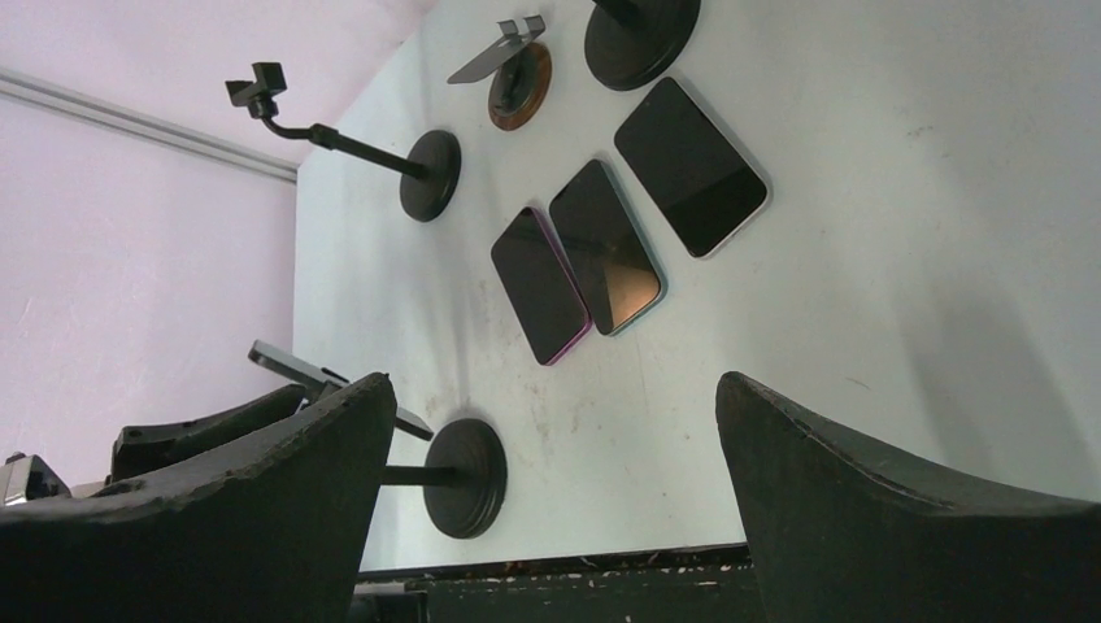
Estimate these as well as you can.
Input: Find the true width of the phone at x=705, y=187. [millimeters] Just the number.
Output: 67
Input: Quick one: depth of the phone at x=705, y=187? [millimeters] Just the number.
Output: 402
